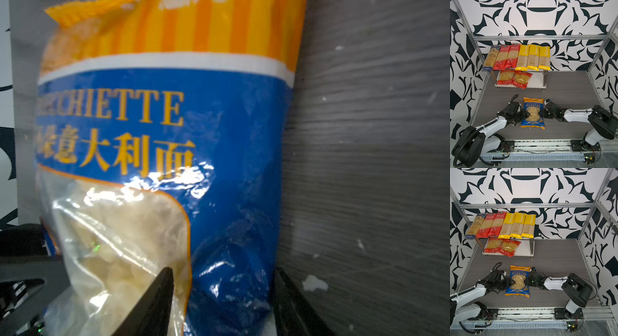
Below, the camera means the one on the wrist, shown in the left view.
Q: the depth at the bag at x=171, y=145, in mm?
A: 77 millimetres or so.
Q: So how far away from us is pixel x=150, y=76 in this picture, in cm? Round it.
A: I'd say 8 centimetres.
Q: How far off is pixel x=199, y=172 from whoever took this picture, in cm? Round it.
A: The depth is 8 centimetres.
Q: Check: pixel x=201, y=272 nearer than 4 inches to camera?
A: Yes
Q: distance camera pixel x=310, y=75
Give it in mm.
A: 84 millimetres, roughly.
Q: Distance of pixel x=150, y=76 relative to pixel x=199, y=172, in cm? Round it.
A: I get 4 centimetres.
